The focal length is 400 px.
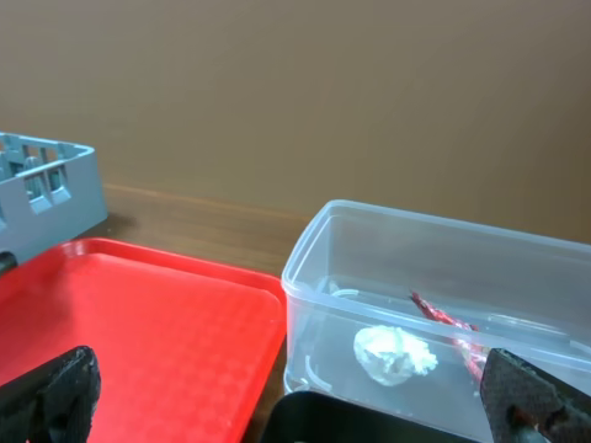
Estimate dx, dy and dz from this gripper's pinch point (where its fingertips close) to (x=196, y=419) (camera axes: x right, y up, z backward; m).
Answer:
(-0.071, -0.109, -0.194)

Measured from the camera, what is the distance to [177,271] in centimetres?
46.1

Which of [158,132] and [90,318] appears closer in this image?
[90,318]

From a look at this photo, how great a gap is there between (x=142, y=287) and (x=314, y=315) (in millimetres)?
231

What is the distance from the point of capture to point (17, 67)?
65.0cm

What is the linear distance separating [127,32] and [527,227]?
65.4 centimetres

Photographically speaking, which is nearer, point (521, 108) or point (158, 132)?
point (521, 108)

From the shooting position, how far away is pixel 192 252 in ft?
1.668

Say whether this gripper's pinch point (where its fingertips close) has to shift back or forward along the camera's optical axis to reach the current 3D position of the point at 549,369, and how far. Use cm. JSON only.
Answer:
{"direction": "forward", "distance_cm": 14.3}

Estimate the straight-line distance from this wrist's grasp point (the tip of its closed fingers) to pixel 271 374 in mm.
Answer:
254

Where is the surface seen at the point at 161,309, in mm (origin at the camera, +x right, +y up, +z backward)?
(-133, -88, -396)

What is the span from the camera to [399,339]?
10.37 inches

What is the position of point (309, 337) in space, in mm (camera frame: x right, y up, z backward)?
(10, -85, -292)

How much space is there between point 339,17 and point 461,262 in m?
0.349

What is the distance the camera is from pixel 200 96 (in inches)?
23.84

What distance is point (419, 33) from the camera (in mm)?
511

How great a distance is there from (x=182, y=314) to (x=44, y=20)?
53.6 centimetres

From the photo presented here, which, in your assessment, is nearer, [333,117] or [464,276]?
[464,276]

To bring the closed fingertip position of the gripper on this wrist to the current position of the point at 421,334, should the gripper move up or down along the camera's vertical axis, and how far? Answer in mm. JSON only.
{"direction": "down", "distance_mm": 37}

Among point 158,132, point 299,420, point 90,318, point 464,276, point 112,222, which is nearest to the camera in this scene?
point 299,420

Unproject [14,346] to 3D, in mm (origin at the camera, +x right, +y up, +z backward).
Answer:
(-240, -107, -335)

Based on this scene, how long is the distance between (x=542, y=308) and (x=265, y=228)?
35.5 cm

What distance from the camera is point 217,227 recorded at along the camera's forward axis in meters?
0.579

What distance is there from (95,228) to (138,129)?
192 mm

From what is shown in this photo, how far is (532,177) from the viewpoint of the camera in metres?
0.550

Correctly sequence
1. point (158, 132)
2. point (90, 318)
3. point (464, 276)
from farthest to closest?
point (158, 132)
point (464, 276)
point (90, 318)

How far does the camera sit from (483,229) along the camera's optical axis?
15.46 inches
